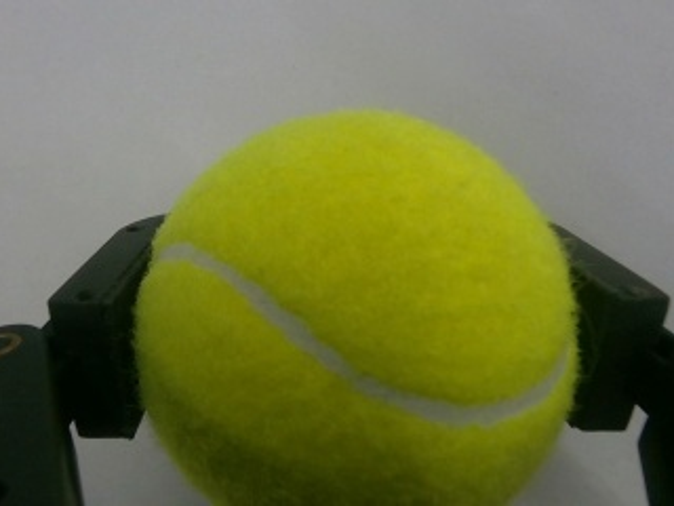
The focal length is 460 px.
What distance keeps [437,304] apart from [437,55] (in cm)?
10.2

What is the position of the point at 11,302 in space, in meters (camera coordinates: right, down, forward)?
(-0.087, 0.013, 0.115)

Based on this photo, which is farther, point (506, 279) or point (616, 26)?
point (616, 26)

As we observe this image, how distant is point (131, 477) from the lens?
10.7 cm

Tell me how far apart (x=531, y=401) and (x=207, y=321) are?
0.044m

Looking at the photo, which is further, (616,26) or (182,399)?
(616,26)

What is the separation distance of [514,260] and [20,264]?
0.123m

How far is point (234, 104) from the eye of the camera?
0.130m

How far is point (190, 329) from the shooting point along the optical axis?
0.199 feet

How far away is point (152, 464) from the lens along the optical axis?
0.107 metres

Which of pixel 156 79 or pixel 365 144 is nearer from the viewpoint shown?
pixel 365 144

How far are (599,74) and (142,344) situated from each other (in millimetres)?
139

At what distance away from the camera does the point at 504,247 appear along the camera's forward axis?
63 mm

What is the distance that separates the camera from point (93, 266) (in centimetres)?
7.7

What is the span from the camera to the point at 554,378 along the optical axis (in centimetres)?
6.4

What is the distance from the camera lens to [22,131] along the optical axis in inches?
5.01

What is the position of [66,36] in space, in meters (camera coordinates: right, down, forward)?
(-0.084, -0.067, 0.135)

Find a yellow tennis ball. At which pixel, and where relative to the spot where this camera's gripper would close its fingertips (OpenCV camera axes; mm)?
(357,317), offset (2, -1, -56)
